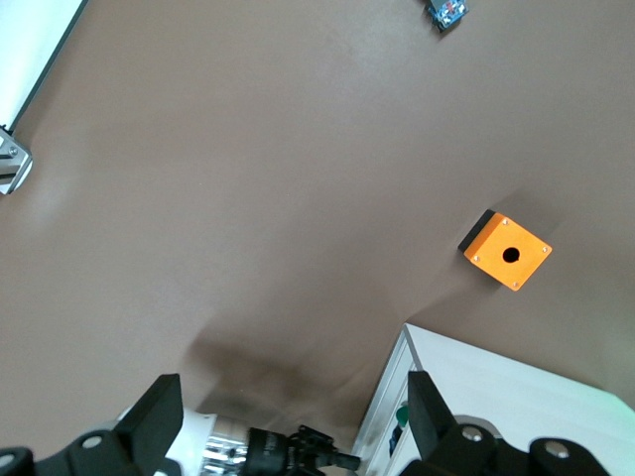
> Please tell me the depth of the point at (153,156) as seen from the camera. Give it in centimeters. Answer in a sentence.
The point at (153,156) appears at a camera distance of 55.4 cm.
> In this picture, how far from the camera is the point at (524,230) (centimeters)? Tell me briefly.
The point at (524,230) is at a depth of 48.3 cm.
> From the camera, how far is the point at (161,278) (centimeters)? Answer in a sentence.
Measured from the camera, the point at (161,278) is 60.5 cm away.
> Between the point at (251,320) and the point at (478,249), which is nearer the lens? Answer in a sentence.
Looking at the point at (478,249) and the point at (251,320), the camera sits closer to the point at (478,249).
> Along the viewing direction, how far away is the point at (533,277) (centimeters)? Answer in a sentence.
From the viewpoint of this photo, the point at (533,277) is 56.2 cm away.
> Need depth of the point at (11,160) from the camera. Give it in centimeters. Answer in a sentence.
In this image, the depth of the point at (11,160) is roughly 55.6 cm.
